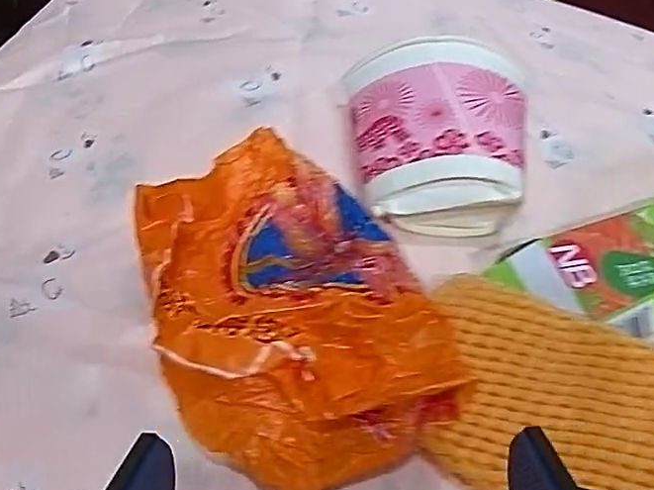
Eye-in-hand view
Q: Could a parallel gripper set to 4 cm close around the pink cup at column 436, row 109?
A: no
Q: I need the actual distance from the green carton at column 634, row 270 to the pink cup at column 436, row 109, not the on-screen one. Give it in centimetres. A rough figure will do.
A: about 10 cm
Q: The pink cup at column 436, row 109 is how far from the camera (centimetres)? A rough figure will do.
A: about 24 cm
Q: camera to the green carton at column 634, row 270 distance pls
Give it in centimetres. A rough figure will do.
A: about 22 cm
